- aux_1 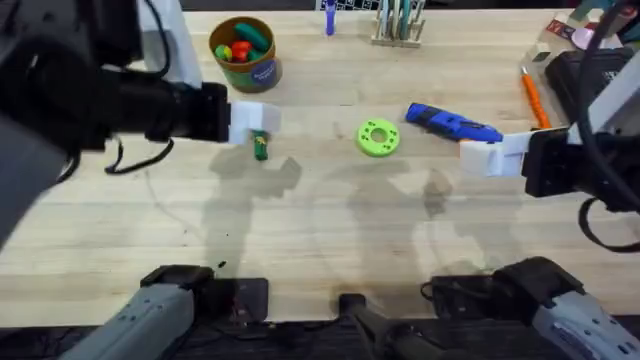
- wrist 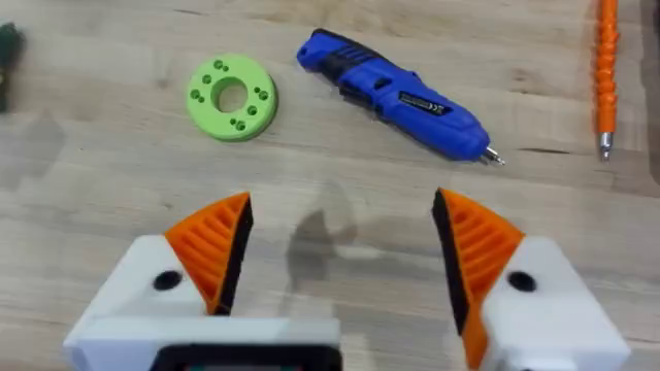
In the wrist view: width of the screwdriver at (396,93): 5.0cm
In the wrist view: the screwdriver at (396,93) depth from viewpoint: 35.4cm
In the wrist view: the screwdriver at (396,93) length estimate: 23.1cm
